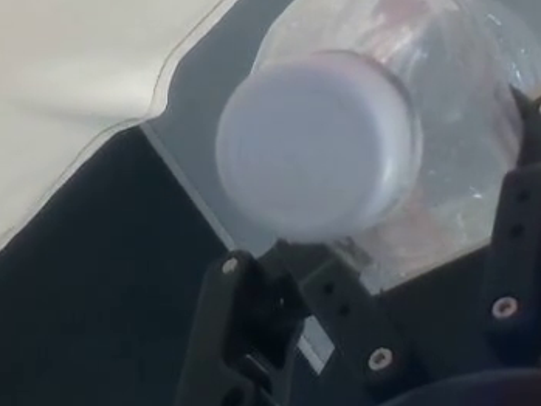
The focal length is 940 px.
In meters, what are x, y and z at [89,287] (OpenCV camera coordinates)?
(-0.226, 0.106, 1.183)

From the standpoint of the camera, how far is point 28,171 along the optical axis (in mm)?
704

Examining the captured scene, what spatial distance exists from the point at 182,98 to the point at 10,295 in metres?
0.413

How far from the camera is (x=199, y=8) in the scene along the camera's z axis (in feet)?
2.063

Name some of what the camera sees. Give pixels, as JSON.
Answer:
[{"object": "cap", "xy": [318, 146]}, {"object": "bottle", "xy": [434, 50]}]

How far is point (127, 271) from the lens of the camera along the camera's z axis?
1246 millimetres

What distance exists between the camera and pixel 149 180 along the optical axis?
4.463 ft

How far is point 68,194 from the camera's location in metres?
1.194

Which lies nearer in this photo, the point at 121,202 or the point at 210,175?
the point at 121,202

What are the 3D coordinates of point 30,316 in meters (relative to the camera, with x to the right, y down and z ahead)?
(-0.276, 0.131, 1.095)

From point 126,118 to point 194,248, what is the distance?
674 mm

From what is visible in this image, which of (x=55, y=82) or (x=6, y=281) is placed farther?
(x=6, y=281)

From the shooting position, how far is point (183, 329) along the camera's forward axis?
1.262 metres

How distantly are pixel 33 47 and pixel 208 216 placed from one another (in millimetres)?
903

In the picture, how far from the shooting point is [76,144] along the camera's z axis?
0.721 meters

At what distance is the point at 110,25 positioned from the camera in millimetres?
562

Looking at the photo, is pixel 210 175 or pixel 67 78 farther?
pixel 210 175

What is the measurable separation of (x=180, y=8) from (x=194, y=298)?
2.439 feet
